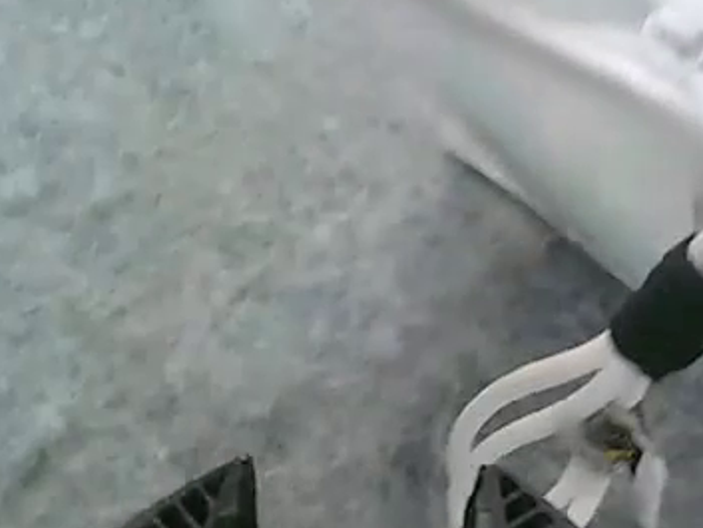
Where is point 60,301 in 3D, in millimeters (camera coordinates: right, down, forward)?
(-94, 12, 286)

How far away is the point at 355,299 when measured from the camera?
11.81 inches

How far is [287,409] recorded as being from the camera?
0.277 metres

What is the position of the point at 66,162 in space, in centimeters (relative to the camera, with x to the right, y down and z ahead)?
(-10.0, -3.6, 31.3)

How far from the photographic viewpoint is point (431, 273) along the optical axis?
0.309m

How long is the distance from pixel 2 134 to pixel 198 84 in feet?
0.239

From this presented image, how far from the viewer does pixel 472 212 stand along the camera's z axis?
1.065 ft

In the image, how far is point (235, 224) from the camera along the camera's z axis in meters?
0.310

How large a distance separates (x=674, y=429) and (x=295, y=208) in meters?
0.143

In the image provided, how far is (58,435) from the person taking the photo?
263mm

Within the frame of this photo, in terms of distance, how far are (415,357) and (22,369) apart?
0.123 meters

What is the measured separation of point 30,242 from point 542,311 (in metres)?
0.173

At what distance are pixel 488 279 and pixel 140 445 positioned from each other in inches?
5.06

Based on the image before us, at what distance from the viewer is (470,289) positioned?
0.308 metres

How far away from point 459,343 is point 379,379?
30mm

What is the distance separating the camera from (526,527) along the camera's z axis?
0.366 ft

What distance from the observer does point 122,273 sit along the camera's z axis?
29.4 cm

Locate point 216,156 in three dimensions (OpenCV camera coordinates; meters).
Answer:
(-0.049, -0.039, 0.324)
